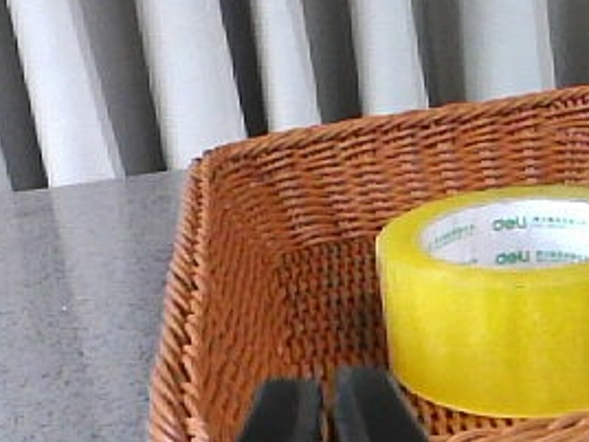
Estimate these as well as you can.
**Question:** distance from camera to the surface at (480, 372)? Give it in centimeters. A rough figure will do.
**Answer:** roughly 36 centimeters

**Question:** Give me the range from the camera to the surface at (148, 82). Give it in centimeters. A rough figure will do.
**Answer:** roughly 79 centimeters

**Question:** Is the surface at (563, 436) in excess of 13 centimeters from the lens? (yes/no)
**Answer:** yes

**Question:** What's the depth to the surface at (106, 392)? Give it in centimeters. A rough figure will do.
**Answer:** roughly 46 centimeters

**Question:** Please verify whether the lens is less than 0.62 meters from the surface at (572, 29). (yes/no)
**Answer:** no

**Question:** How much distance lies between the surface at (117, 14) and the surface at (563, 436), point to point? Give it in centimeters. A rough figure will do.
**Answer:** roughly 59 centimeters

